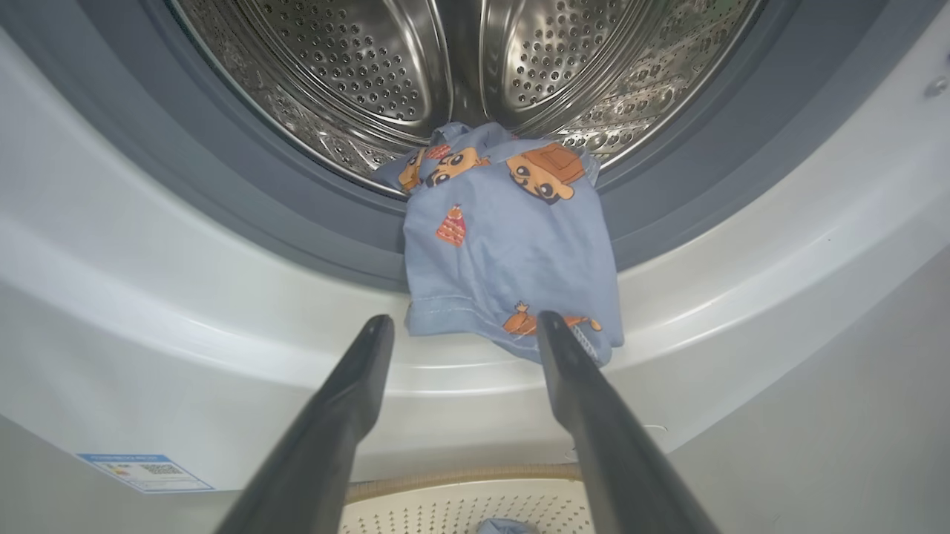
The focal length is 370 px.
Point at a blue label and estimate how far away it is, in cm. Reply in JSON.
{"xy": [145, 472], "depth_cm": 27.0}
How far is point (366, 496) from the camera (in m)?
0.262
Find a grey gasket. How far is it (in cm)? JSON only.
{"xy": [223, 170], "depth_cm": 13.9}
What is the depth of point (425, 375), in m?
0.236
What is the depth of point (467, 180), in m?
0.184
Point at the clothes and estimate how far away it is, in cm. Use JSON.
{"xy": [512, 253], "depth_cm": 17.2}
